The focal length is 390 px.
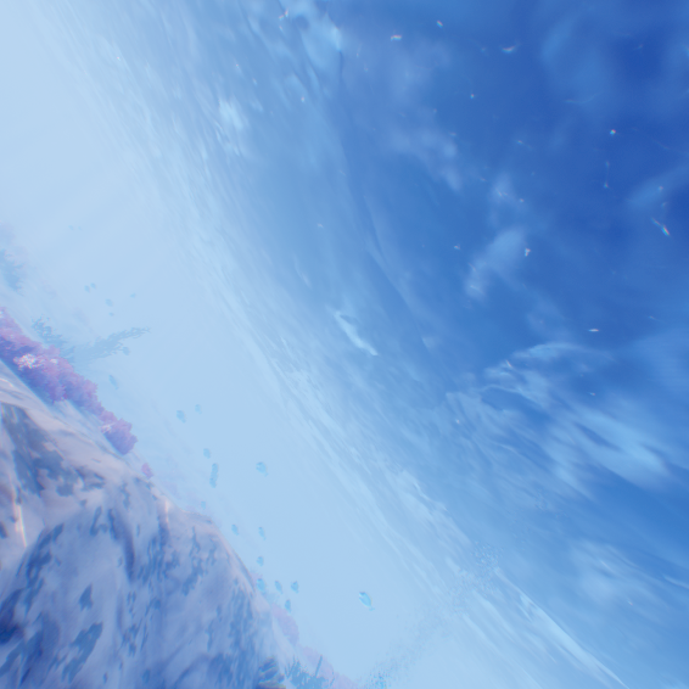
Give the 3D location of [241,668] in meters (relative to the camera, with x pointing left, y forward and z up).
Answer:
(1.99, 7.30, -6.29)

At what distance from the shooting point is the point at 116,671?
4.50m

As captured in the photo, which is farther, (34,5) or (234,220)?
(34,5)

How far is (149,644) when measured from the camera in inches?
212

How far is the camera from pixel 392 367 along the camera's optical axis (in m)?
19.2

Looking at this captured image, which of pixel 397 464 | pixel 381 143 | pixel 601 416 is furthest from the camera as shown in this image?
pixel 397 464

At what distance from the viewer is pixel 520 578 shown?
66.6ft

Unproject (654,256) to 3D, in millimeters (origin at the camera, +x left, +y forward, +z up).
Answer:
(-5930, 7578, 1675)

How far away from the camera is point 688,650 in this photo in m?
12.6

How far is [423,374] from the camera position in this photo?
56.2 feet

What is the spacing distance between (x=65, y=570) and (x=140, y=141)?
138 feet

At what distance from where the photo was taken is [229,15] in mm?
14646

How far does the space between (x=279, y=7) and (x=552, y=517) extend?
65.6ft

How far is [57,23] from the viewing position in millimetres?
37930

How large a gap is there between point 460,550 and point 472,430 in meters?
14.0

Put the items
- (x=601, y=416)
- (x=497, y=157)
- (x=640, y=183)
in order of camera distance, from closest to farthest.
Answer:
(x=640, y=183), (x=497, y=157), (x=601, y=416)

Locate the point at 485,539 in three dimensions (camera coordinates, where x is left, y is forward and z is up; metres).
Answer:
(-7.81, 21.32, -10.88)

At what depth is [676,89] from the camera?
6185 millimetres

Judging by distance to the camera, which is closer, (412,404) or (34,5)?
(412,404)

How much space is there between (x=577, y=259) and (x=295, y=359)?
26.9m

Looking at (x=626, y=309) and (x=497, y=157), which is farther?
(x=497, y=157)

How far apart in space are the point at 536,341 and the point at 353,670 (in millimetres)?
88853

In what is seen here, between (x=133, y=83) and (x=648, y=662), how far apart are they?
43.6 meters
